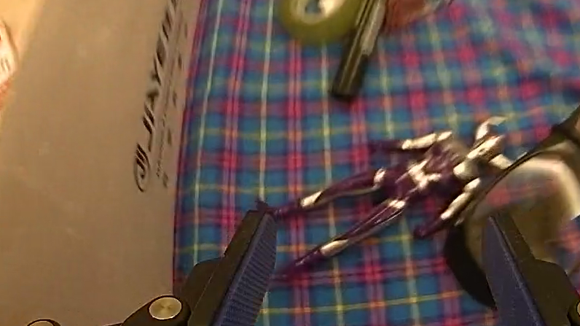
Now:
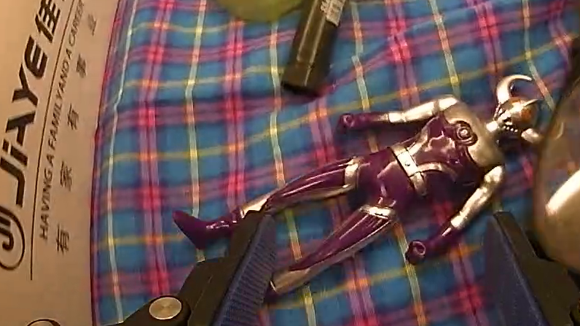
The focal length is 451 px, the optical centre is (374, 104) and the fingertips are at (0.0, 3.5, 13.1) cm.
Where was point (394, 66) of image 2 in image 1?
[408, 91]
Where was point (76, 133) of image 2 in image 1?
[175, 108]
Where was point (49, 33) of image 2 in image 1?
[167, 35]
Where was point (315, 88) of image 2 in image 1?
[354, 97]
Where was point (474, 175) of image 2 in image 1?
[458, 184]
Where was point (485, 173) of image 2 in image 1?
[465, 183]
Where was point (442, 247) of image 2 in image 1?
[436, 229]
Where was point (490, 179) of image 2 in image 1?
[469, 187]
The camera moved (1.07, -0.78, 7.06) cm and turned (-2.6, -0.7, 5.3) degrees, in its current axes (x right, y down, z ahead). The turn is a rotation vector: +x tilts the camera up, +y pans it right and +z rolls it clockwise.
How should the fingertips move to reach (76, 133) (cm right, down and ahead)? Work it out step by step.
In image 1: (175, 108)
Lens distortion: too large to triangulate
Depth ~ 12.9 cm
Right of the camera ~ -10.1 cm
Down from the camera ~ 1.0 cm
From the fingertips = (right, down, depth) - fingertips = (-10.1, 1.0, 12.9) - (0.0, 3.5, 13.1) = (-10.1, -2.5, -0.2) cm
Is that point where the fingertips would close? no
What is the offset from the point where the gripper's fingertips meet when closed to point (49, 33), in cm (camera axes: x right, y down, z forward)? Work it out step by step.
In image 1: (167, 35)
Lens distortion: too large to triangulate
Depth ~ 11.7 cm
Right of the camera ~ -10.5 cm
Down from the camera ~ -2.3 cm
From the fingertips = (right, down, depth) - fingertips = (-10.5, -2.3, 11.7) - (0.0, 3.5, 13.1) = (-10.5, -5.8, -1.4) cm
Is that point where the fingertips would close? no
